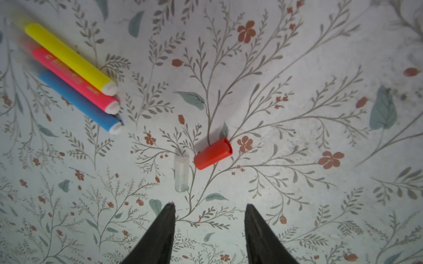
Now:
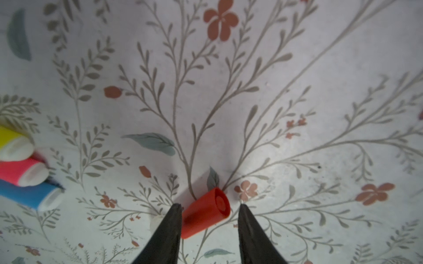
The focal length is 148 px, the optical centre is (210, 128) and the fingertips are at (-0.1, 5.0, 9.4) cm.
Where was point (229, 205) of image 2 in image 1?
[232, 153]
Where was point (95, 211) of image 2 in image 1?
[138, 146]
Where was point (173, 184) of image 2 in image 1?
[197, 131]
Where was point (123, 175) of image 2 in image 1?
[166, 120]
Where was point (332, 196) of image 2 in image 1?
[302, 157]
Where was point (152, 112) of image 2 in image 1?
[196, 78]
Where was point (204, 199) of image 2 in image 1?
[215, 145]
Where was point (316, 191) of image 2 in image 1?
[291, 152]
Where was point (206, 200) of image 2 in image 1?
[216, 145]
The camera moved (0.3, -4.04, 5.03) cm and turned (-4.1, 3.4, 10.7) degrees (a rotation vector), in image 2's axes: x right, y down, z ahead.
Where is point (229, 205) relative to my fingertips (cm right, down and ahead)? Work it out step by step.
Match in image 1: (232, 153)
Lens distortion: small
Corrected for the turn = (232, 153) rotated by (4.1, -3.4, -10.7) degrees = (226, 139)
Shift in y = 139 - 205 = -66 px
Pixels from centre = 139 - 128 = 11 px
Depth = (focal length * move down - pixels from centre * move ahead) / shift = (148 * (-4.04) - 11 * 5.03) / (-66) = (-597.92 - 55.33) / (-66) = -653.25 / (-66) = 9.9 cm
Right of the camera ≈ 1.3 cm
Down from the camera ≈ 4.9 cm
From the fingertips = (right, down, depth) - fingertips = (1.3, 4.9, 9.9) - (-0.1, 5.0, 9.4) = (1.4, -0.1, 0.5) cm
Would the fingertips close on that exact spot? yes
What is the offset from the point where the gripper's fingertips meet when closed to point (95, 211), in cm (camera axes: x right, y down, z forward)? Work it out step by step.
Match in image 1: (138, 146)
Lens distortion: small
Corrected for the turn = (138, 146) rotated by (4.1, -3.4, -10.7) degrees = (131, 150)
Shift in y = 150 - 211 = -61 px
Pixels from centre = 150 - 128 = 22 px
Depth = (focal length * move down - pixels from centre * move ahead) / shift = (148 * (-4.04) - 22 * 5.03) / (-61) = (-597.92 - 110.66) / (-61) = -708.58 / (-61) = 11.6 cm
Right of the camera ≈ -9.0 cm
Down from the camera ≈ 6.2 cm
From the fingertips = (right, down, depth) - fingertips = (-9.0, 6.2, 11.6) - (-0.1, 5.0, 9.4) = (-8.9, 1.2, 2.2) cm
Would the fingertips close on that exact spot? no
